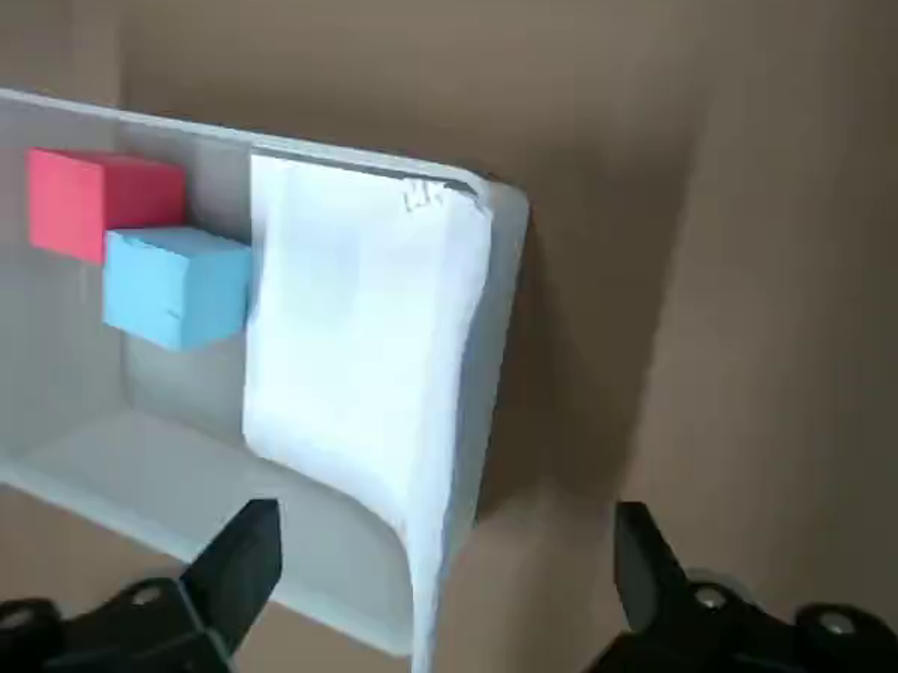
To get the tool pointing straight at the paper at column 361, row 331, which way do I go and by how much?
7 cm left, 2 cm up
How far in the gripper's pointing direction does the blue block at column 177, row 289 lie beyond the fingertips?
19 cm
What is the Euclidean distance from the gripper fingertips to the red block at column 105, row 202?
31 cm
sideways move needed to align with the bin at column 181, row 456?
21 cm left
distance left right from fingers to the blue block at column 177, row 289?
17 cm left
In gripper-forward terms, how far away is the bin at column 181, row 456 from the tips?
24 cm
